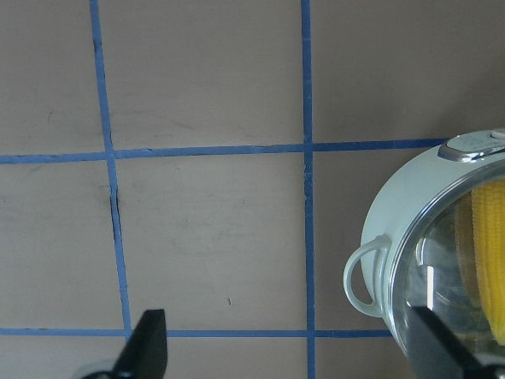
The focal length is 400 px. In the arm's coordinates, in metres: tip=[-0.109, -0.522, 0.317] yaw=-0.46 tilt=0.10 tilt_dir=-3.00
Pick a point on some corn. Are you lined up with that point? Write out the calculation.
Corn: pixel (498, 201)
Going straight down, the gripper lands at: (285, 179)
Gap right in the picture ~ 0.200 m
Gap up in the picture ~ -0.003 m
Picture right, in the arm's axes = (cos(yaw), sin(yaw)) = (cos(-0.46), sin(-0.46)) = (0.896, -0.444)
Picture up, in the arm's axes = (-sin(yaw), cos(yaw)) = (0.444, 0.896)
Move = gap right * picture right + gap up * picture up = 0.200 * (0.896, -0.444) + (-0.003) * (0.444, 0.896) = (0.178, -0.091) m
Target = tip + move = (-0.109, -0.522) + (0.178, -0.091) = (0.069, -0.613) m
Length of the move = sqrt(0.178**2 + (-0.091)**2) = 0.200 m
Lined up (within 0.02 m)? 0.200 >= 0.02, so no
